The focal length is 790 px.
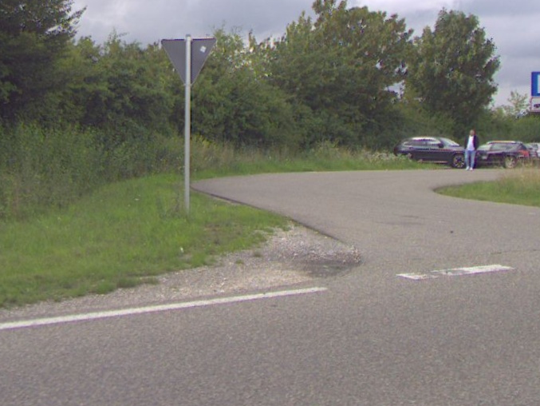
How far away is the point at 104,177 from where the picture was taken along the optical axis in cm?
2136

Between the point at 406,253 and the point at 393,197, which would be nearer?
the point at 406,253

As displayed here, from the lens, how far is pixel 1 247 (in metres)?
8.94

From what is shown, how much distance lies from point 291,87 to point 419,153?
24.6 ft

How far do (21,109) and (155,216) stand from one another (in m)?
10.9

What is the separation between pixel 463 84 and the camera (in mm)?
60931

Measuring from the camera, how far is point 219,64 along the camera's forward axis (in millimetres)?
34610

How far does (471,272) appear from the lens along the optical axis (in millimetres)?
8062

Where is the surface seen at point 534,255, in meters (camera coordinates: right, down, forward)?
(2.72, 0.50, 9.19)

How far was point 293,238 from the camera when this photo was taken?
10.0 meters

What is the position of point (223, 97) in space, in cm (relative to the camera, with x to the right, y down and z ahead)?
(-197, -425, 3322)

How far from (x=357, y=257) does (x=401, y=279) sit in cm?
101

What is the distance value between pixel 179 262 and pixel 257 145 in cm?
2834

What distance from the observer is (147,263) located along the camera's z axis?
312 inches

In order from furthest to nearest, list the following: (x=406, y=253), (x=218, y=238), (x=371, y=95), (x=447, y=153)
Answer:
(x=371, y=95) > (x=447, y=153) > (x=218, y=238) > (x=406, y=253)

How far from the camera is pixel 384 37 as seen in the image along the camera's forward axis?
5087 cm

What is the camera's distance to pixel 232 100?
33477mm

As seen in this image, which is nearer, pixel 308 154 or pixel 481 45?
pixel 308 154

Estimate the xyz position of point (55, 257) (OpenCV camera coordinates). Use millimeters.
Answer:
(-2303, 588, 8313)

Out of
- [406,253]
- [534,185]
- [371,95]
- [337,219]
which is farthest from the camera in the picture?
[371,95]

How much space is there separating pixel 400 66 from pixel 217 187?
36.3m

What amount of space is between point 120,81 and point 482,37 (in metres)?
43.8

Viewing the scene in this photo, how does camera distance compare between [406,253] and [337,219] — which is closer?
[406,253]
